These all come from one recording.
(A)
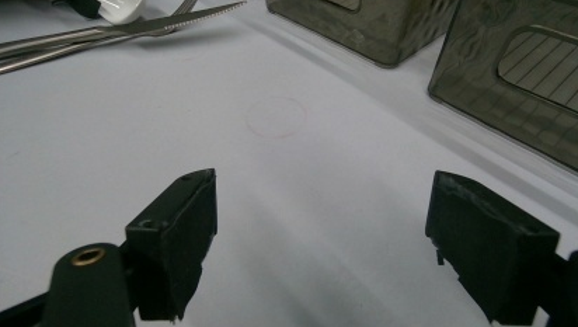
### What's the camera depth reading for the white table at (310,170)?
Roughly 171 millimetres.

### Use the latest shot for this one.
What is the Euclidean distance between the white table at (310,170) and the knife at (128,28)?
Roughly 206 millimetres.

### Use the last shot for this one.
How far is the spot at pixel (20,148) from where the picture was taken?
Roughly 194 millimetres.

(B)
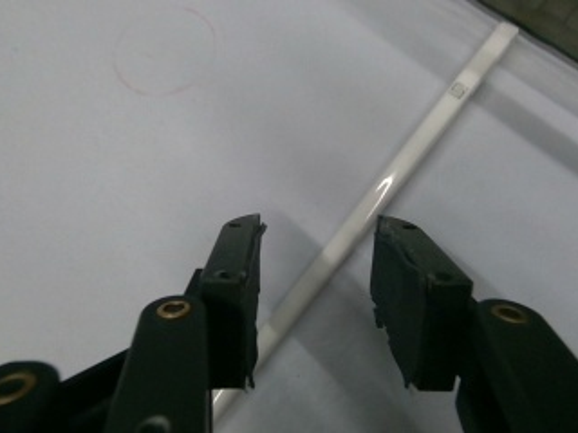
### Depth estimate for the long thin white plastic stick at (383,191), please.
Roughly 124 millimetres.

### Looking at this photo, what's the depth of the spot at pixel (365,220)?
Roughly 122 millimetres.

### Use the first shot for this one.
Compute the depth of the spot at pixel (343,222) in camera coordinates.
Roughly 149 millimetres.

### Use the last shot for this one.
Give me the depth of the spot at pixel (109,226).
Roughly 127 millimetres.

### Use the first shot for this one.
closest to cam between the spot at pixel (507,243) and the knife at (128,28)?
The spot at pixel (507,243).

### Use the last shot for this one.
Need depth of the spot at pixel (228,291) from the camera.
Roughly 69 millimetres.

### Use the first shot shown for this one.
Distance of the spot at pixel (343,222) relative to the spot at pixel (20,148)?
Roughly 207 millimetres.

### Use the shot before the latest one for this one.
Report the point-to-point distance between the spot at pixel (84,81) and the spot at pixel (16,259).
Roughly 144 millimetres.

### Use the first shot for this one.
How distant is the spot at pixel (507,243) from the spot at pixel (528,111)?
Roughly 135 millimetres.

